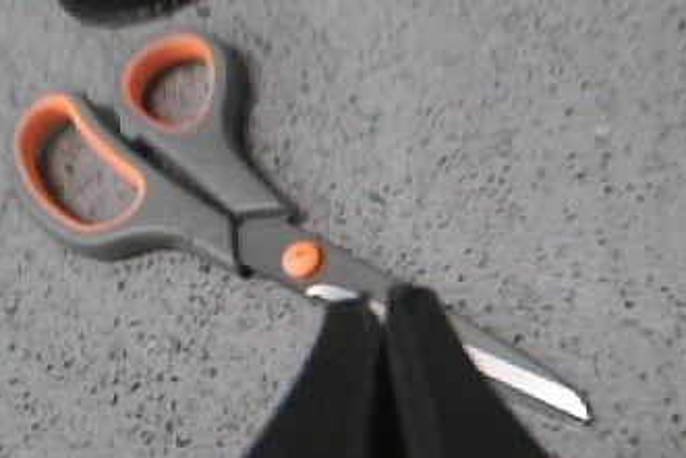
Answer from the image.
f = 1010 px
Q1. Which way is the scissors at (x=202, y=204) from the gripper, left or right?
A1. left

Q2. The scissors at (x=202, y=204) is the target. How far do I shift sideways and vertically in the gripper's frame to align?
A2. left 0.050m and down 0.056m

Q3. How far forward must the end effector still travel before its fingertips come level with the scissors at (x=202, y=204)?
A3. 0.154m

